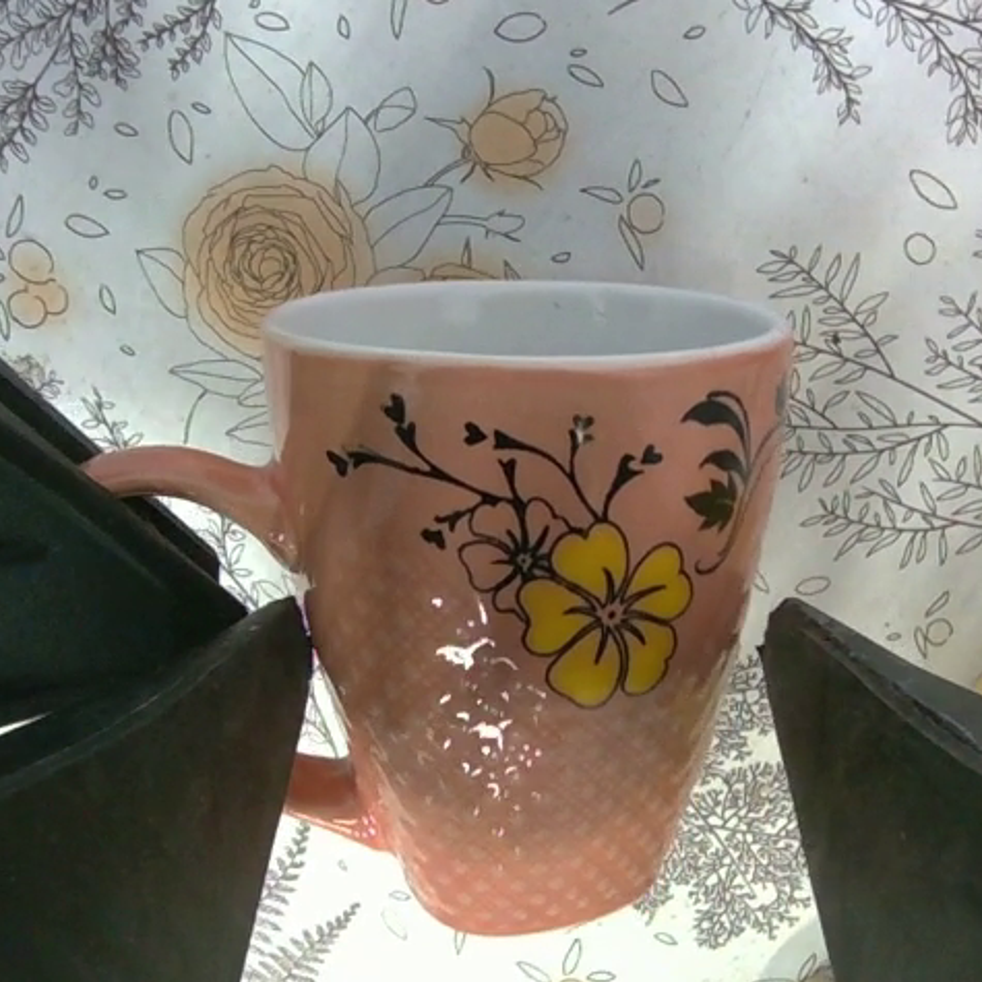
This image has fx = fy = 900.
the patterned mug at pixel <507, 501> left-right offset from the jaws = 0.003 metres left.
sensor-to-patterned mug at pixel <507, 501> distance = 0.105 metres.
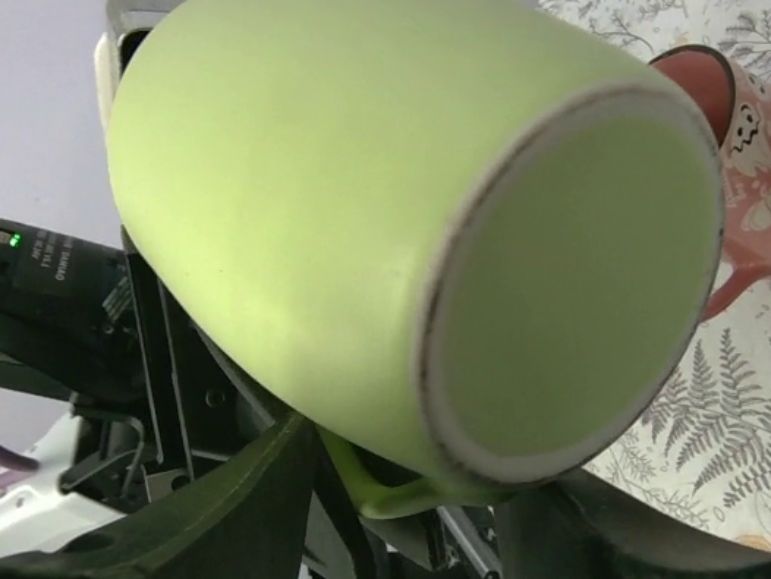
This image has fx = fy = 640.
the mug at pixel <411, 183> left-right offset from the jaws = 0.002 metres right.
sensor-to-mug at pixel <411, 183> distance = 0.077 metres.
